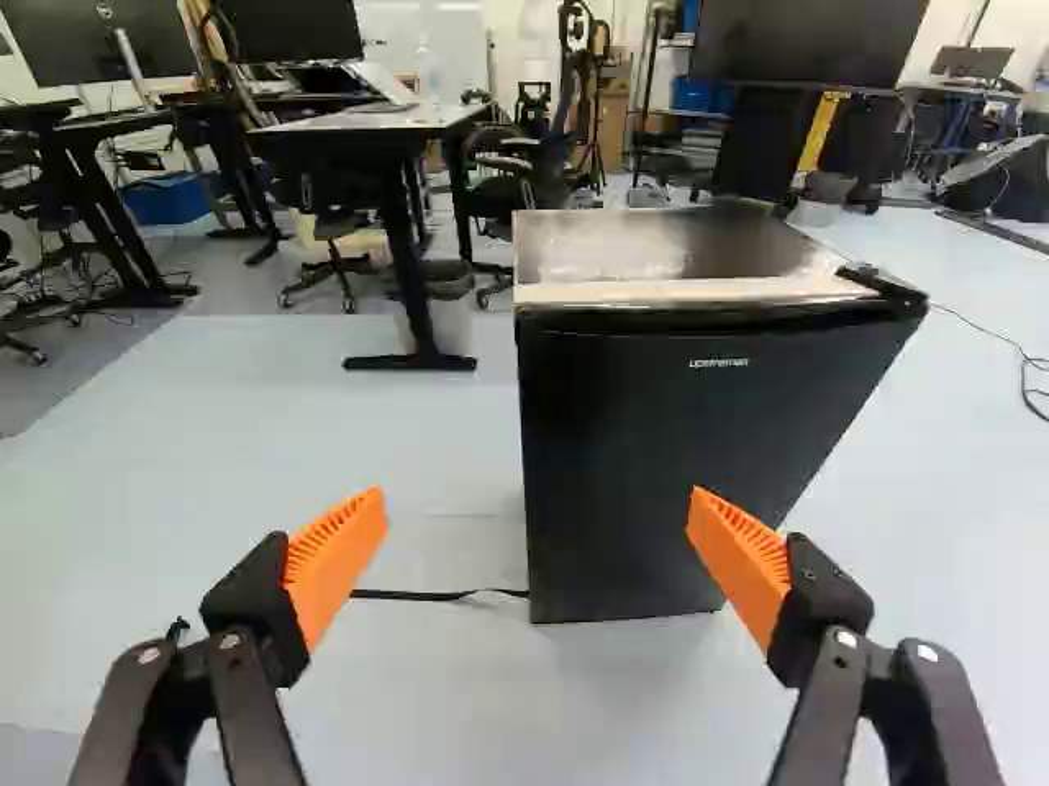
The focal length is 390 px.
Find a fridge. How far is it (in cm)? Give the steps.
Position in the image: (681, 442)
Opposite edges: (520, 416), (867, 398)
Size in pixels = √((867 − 520)² + (416 − 398)²) = 347 px
Actual size ≈ 45.4 cm
Distance = focal length × actual size ÷ size in pixels = 390 × 45.4 ÷ 347 = 51.0 cm
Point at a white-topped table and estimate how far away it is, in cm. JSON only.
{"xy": [367, 123], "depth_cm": 91.4}
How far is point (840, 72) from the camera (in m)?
2.715
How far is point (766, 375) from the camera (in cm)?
46.7
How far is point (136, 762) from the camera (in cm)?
7.5
